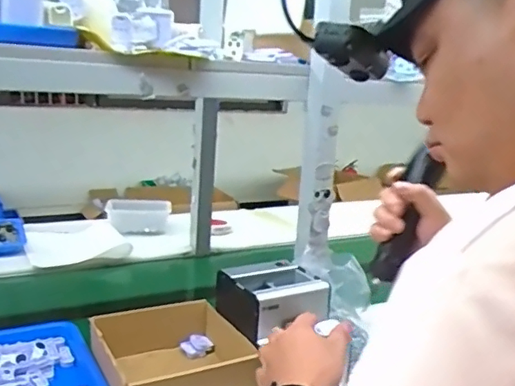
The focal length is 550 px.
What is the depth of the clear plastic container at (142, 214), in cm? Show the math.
Edges: (104, 210), (171, 212)
Actual size ~ 18.0 cm
Size in pixels = sqrt((171 - 104)**2 + (212 - 210)**2) = 67 px
Depth = focal length * actual size / size in pixels = 550 * 18.0 / 67 = 147.8 cm
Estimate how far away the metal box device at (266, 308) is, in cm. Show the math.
Edges: (215, 303), (329, 303)
Actual size ~ 17.3 cm
Size in pixels = 329 - 215 = 114 px
Depth = focal length * actual size / size in pixels = 550 * 17.3 / 114 = 83.5 cm
